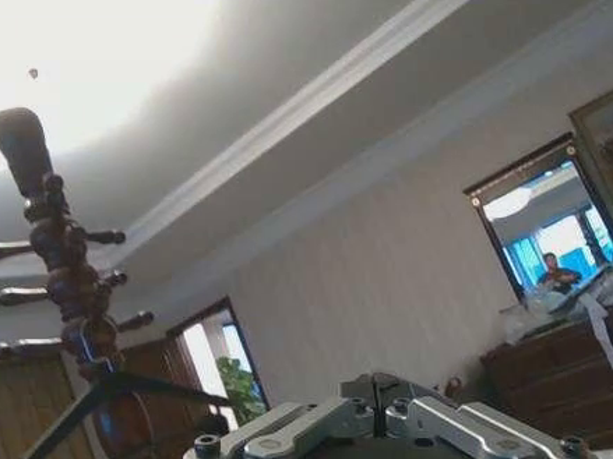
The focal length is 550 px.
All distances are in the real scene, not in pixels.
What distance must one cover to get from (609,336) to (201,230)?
2923mm

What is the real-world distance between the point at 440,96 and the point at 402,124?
1.085ft

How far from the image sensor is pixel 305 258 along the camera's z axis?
446.1 cm

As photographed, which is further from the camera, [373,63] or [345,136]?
[345,136]

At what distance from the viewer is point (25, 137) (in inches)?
38.16

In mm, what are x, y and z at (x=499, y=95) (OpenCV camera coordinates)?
(1250, -867, 3517)

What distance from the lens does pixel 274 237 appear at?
15.264 ft

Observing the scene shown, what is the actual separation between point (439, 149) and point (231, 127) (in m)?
1.449

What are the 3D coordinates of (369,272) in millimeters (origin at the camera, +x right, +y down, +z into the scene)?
(479, 331, 4112)

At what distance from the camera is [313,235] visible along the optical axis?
14.462ft

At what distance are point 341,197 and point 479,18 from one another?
1755 millimetres

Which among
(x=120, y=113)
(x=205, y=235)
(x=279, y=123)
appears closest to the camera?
(x=120, y=113)

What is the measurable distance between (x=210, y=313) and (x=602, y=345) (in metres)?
3.446

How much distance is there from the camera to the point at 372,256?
4094 mm

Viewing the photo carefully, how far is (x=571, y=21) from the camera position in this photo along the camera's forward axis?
10.582ft

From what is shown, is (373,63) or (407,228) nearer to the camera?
(373,63)

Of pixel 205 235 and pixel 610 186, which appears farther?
pixel 205 235

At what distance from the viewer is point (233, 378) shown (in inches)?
209.72

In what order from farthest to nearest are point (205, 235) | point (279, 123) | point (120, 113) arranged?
point (205, 235), point (279, 123), point (120, 113)

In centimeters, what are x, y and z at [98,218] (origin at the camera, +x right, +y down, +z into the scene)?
(-135.4, -6.8, 368.2)

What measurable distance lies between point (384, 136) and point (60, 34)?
2313mm

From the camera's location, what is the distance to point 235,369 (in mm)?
5201

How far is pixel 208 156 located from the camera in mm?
3473
